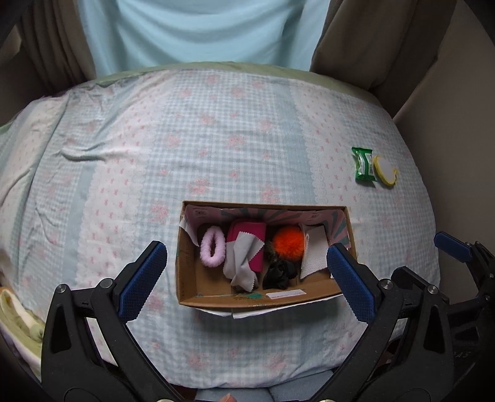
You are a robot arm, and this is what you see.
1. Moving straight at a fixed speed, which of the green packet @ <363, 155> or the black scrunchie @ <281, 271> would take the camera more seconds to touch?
the green packet
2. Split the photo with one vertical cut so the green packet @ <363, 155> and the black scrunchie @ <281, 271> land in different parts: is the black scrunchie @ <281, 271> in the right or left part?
left
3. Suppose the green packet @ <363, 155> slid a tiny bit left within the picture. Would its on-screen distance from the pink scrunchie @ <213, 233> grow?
no
